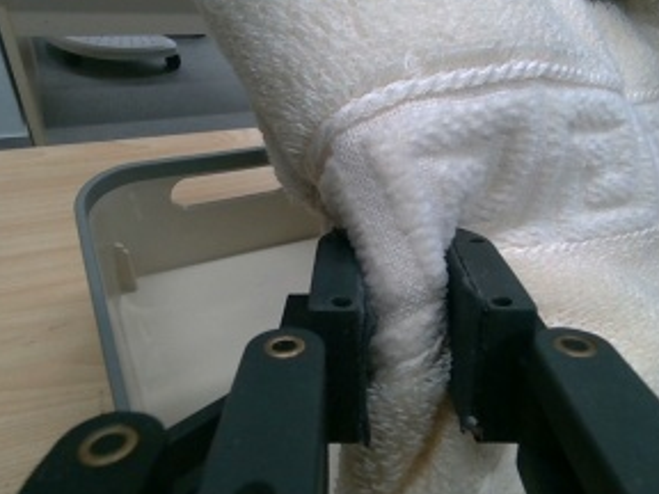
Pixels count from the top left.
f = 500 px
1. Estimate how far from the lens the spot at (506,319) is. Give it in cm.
7.3 centimetres
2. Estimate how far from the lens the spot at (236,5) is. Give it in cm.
8.7 centimetres
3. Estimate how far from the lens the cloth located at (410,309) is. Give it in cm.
8.9 centimetres
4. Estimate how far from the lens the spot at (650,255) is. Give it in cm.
12.6 centimetres
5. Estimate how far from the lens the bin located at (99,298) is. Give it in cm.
22.8 centimetres
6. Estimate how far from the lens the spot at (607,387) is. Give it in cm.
6.0 centimetres
